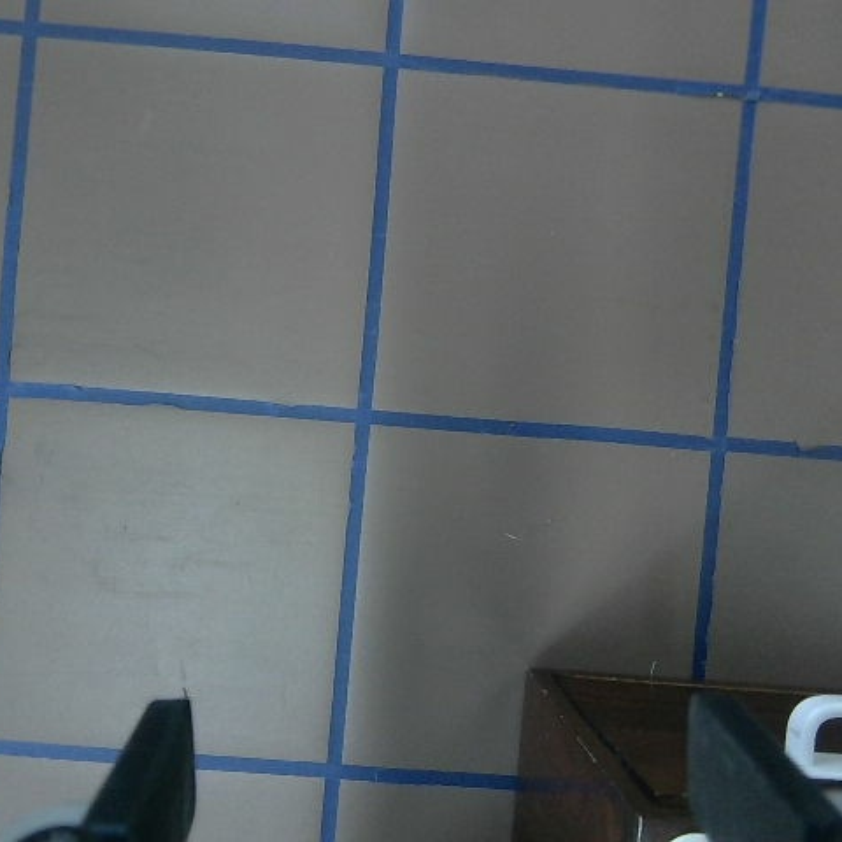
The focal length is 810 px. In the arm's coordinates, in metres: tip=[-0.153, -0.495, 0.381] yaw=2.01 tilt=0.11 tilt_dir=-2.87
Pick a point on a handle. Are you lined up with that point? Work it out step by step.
Handle: at (814, 711)
Where the gripper would land: (381, 509)
Offset right in the picture ~ 0.202 m
Offset up in the picture ~ -0.081 m
Picture right, in the arm's axes = (cos(yaw), sin(yaw)) = (cos(2.01), sin(2.01)) = (-0.425, 0.905)
Picture up, in the arm's axes = (-sin(yaw), cos(yaw)) = (-0.905, -0.425)
Move = offset right * picture right + offset up * picture up = 0.202 * (-0.425, 0.905) + (-0.081) * (-0.905, -0.425) = (-0.013, 0.217) m
Target = tip + move = (-0.153, -0.495) + (-0.013, 0.217) = (-0.166, -0.278) m
Length of the move = sqrt((-0.013)**2 + 0.217**2) = 0.217 m
Lined up (within 0.02 m)? 0.217 >= 0.02, so no
